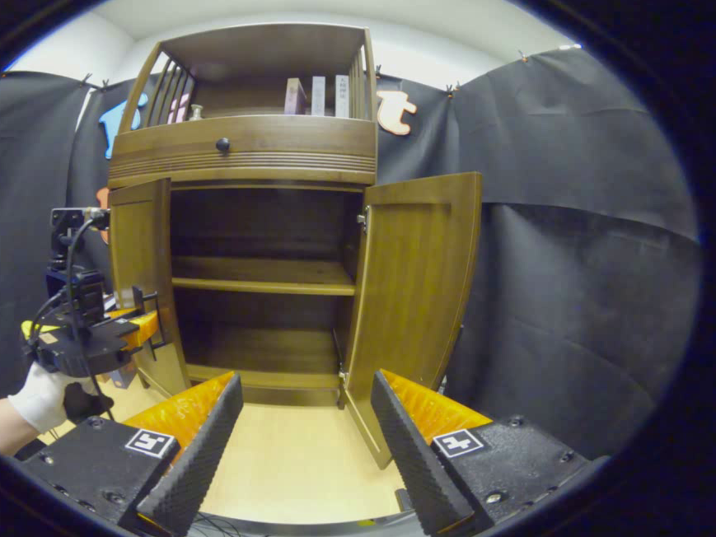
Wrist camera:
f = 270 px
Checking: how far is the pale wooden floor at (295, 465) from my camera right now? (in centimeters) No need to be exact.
Around 36 centimeters.
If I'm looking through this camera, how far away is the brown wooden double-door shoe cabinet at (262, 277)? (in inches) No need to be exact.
Around 21 inches.
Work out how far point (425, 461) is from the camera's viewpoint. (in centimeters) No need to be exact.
That's 6 centimeters.
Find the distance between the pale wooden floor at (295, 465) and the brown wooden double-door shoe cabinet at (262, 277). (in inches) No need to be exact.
They're about 18 inches apart.
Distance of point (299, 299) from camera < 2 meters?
yes
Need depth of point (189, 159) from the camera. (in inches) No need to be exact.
About 15 inches.
